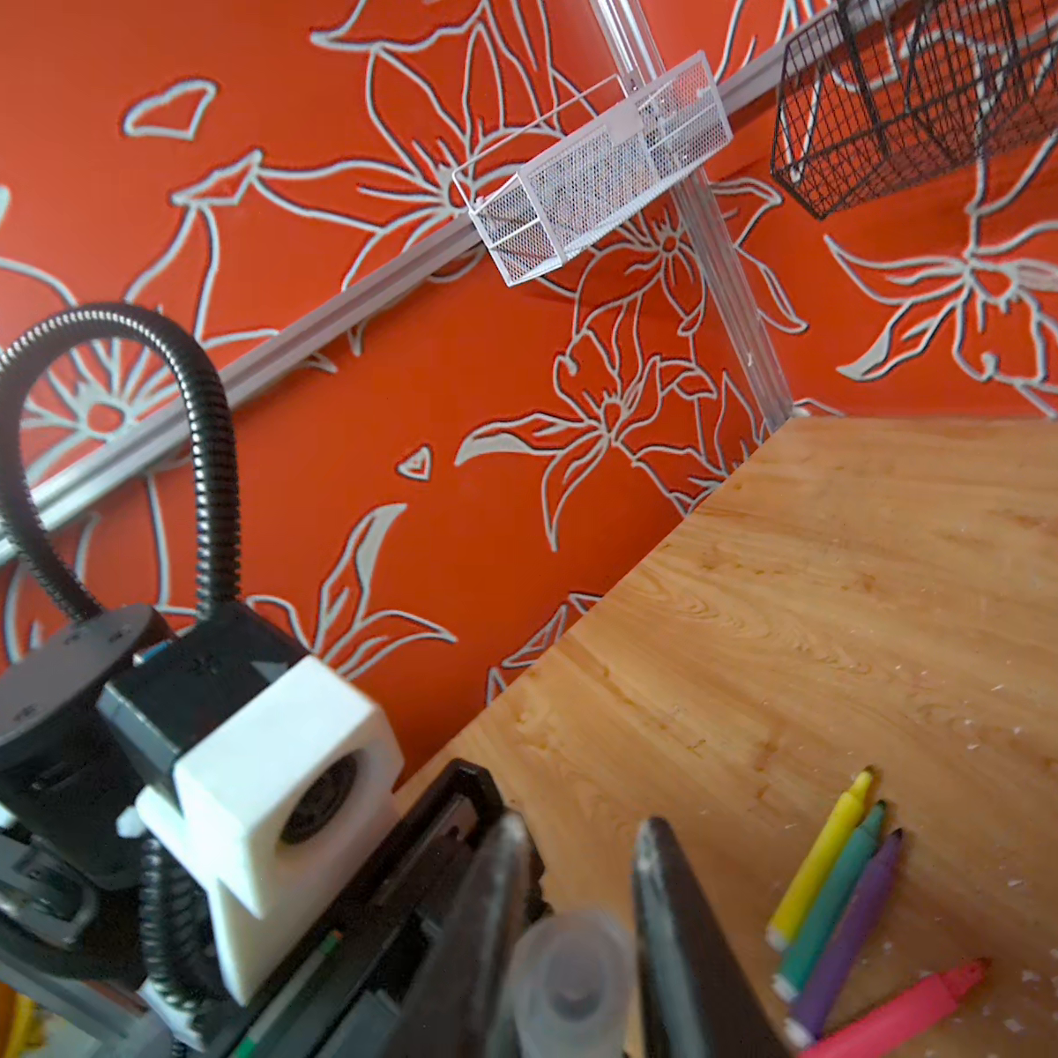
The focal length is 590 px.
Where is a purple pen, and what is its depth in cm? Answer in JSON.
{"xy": [813, 1008], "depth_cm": 30.8}
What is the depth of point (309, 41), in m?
0.577
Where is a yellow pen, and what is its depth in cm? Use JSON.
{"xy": [848, 809], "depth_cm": 37.6}
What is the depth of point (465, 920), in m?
0.071
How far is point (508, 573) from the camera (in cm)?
74.1
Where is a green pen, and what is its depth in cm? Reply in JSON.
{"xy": [801, 957], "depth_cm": 32.7}
